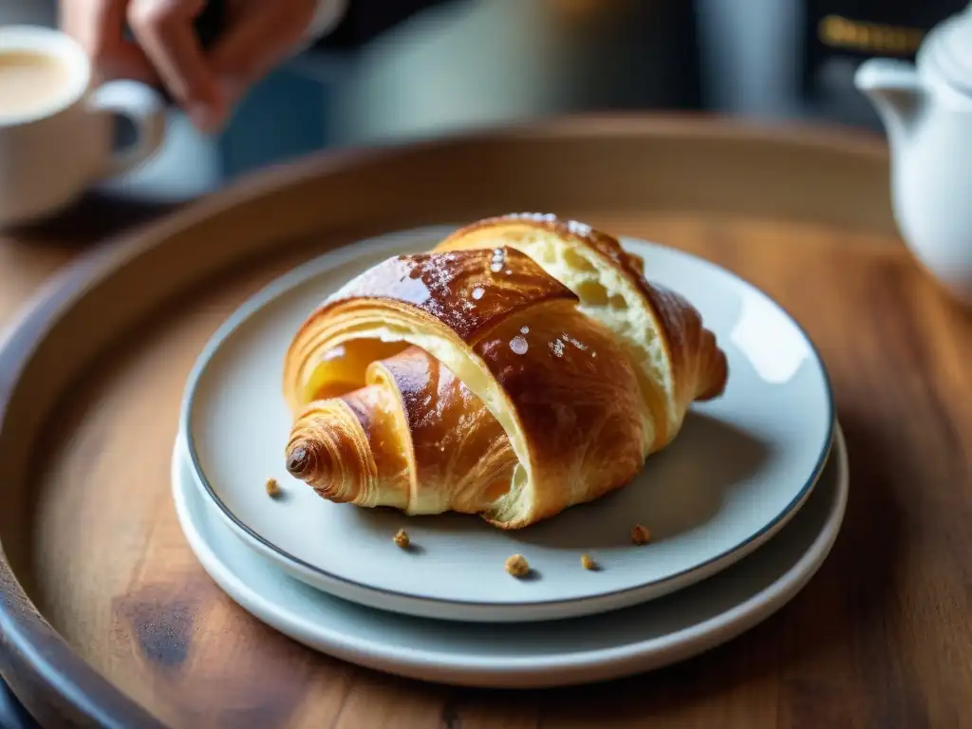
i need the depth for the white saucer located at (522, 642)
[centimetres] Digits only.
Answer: 49.3
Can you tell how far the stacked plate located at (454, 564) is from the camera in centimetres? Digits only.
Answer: 51.2
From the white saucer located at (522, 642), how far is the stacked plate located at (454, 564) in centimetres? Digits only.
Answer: 3.5
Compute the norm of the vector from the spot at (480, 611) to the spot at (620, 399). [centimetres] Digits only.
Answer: 8.9
